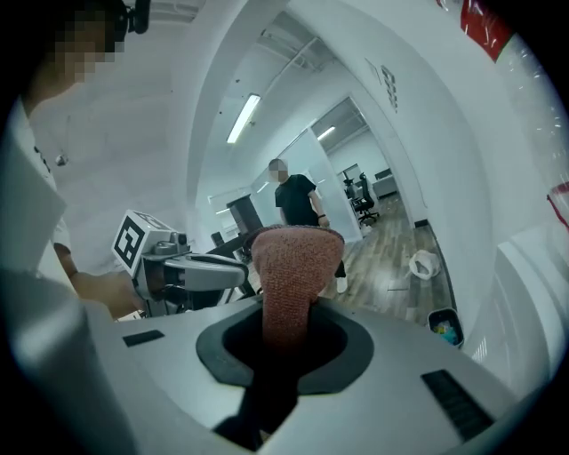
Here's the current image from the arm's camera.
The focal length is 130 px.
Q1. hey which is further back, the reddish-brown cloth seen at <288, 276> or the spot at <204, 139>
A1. the spot at <204, 139>

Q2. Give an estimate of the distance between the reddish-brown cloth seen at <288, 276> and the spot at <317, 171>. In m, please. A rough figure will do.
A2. 2.5 metres

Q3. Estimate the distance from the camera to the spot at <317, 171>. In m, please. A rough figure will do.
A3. 2.3 metres

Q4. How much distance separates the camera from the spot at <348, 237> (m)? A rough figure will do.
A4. 2.5 metres

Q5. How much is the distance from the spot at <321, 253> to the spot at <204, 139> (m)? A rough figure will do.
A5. 1.7 metres

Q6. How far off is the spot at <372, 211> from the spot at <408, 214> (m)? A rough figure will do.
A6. 1.6 metres

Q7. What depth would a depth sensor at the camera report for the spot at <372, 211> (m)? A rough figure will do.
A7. 3.1 metres

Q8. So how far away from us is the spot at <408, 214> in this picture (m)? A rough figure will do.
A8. 1.6 metres

